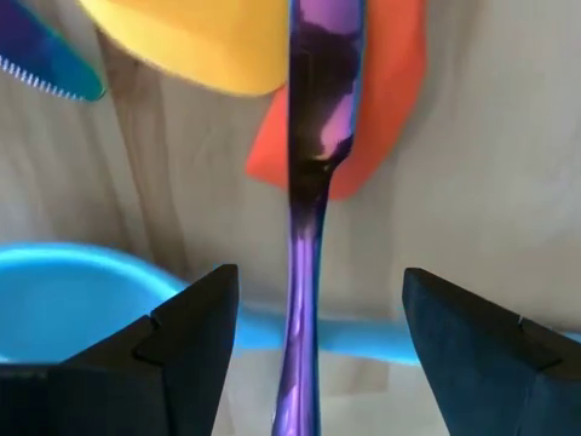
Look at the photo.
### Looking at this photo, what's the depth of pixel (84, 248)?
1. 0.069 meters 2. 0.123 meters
2

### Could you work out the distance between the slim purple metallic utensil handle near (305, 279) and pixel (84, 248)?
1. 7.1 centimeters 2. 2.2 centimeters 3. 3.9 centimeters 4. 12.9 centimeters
1

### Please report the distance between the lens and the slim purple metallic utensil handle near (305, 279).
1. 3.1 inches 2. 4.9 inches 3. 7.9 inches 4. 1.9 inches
2

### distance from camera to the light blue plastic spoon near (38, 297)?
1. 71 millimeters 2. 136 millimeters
2

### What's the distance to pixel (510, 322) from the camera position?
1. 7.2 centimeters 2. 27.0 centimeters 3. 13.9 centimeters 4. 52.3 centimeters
1

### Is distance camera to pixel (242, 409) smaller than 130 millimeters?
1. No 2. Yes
1

